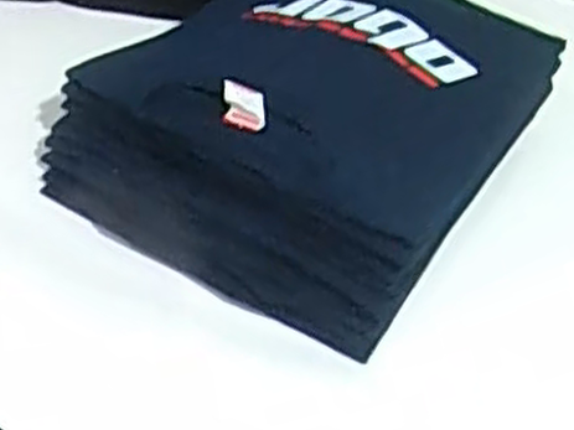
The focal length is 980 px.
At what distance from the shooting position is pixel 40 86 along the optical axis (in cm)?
82.0

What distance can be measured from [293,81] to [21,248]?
0.830 ft

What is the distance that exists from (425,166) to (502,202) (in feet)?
0.347

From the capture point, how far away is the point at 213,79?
2.346 ft

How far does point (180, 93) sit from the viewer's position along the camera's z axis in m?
0.721

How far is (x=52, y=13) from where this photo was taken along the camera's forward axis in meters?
0.930

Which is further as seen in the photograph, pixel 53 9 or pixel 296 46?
pixel 53 9

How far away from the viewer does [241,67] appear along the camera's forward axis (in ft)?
2.395

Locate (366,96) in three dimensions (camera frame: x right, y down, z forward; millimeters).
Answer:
(59, -90, 746)

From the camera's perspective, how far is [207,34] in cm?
78.2

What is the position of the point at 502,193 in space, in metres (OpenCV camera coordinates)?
(0.170, -0.017, 0.801)

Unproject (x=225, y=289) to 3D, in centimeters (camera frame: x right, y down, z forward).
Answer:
(-4.6, 5.5, 72.2)

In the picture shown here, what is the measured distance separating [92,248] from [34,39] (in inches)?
9.78

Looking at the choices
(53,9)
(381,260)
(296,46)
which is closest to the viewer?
(381,260)

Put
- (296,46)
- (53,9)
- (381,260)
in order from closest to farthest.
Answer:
(381,260) → (296,46) → (53,9)

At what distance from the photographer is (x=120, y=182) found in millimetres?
734

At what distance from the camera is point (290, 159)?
703 mm

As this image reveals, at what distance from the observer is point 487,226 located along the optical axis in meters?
0.788

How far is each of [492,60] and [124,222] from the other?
321 millimetres

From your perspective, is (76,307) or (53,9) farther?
(53,9)

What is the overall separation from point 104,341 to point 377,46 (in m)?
0.315

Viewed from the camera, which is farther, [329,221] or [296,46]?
[296,46]
